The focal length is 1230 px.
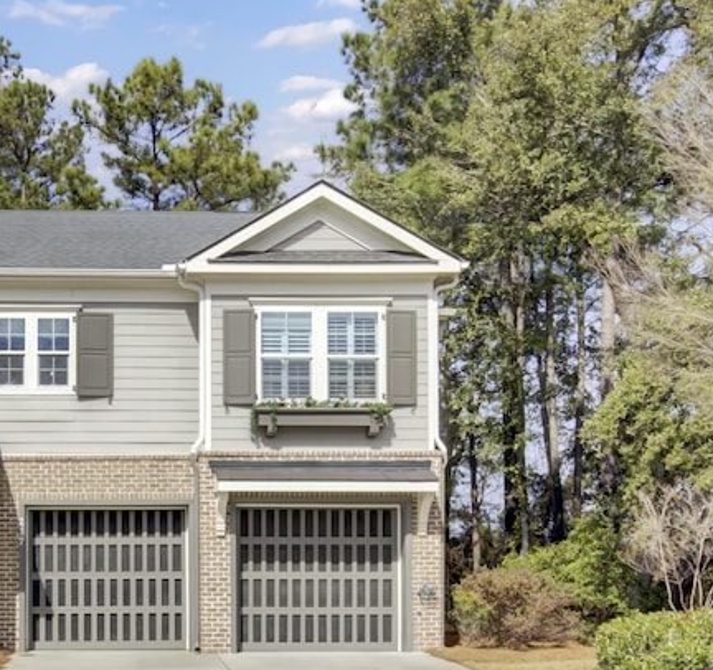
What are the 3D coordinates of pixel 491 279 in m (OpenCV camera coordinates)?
(2.91, -1.19, 26.63)

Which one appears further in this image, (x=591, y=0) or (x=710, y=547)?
(x=591, y=0)

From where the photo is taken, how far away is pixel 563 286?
1006 inches

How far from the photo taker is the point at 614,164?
23.4 meters

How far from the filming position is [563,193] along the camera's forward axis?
23.2 metres

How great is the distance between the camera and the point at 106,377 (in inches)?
725

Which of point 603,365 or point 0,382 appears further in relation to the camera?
point 603,365

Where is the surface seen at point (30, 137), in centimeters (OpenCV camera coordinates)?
(-893, -540, 3383)

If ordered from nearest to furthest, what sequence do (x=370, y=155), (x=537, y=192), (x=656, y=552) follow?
(x=656, y=552) < (x=537, y=192) < (x=370, y=155)

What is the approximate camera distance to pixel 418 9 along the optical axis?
86.9 ft

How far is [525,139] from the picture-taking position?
75.8ft

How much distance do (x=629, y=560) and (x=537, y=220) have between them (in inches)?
303

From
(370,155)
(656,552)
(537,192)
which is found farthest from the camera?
(370,155)

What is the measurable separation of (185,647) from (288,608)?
1662 mm

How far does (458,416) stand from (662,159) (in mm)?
7944

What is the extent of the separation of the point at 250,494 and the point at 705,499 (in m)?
6.77

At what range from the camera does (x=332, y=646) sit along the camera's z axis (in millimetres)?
18128

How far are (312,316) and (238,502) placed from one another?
9.68ft

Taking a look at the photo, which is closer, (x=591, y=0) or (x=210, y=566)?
(x=210, y=566)

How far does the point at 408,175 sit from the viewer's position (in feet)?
85.2

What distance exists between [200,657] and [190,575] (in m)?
1.28

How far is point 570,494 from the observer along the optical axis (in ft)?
92.4

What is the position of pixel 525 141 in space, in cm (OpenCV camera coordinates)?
(317, -363, 2313)
